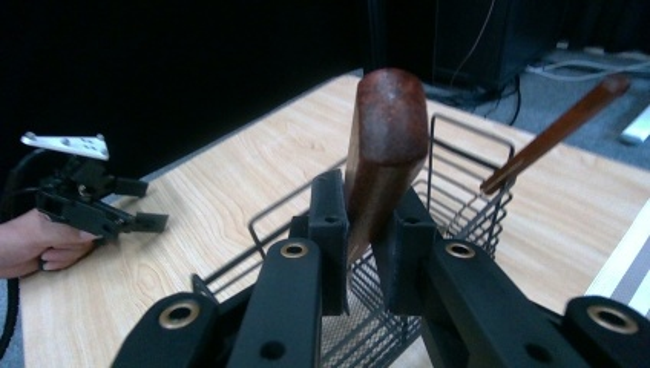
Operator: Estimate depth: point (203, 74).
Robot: The camera is 837 millimetres from point (203, 74).
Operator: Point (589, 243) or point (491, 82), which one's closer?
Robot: Point (589, 243) is closer.
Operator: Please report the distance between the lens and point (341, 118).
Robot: It's about 552 millimetres away.
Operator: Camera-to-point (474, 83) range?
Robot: 1563 millimetres from the camera.
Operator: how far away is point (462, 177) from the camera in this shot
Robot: I'd estimate 405 millimetres.
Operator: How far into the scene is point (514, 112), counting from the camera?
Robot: 1494 millimetres, roughly.
